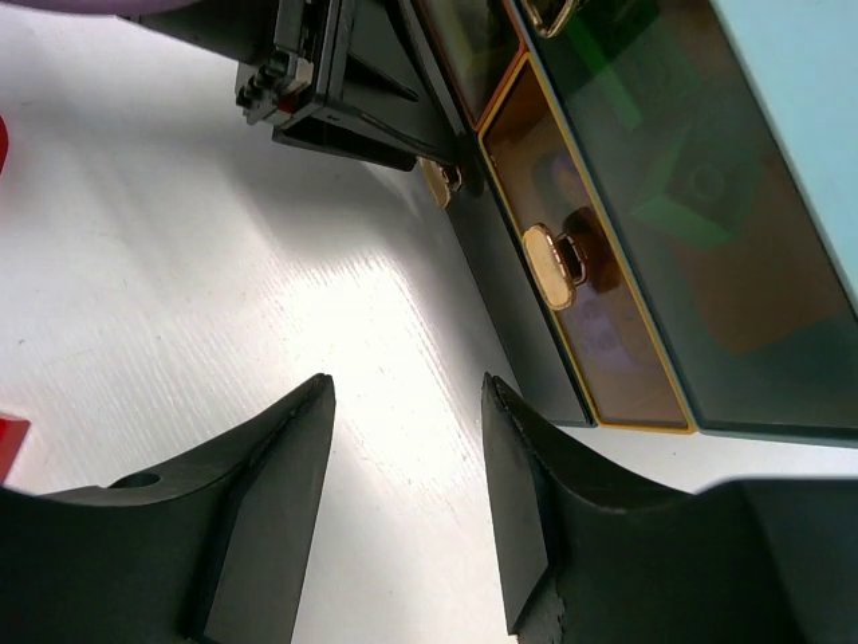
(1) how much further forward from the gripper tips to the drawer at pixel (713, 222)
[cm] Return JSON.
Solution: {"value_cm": 3.7}
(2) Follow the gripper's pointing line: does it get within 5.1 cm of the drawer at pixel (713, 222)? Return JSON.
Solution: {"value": false}
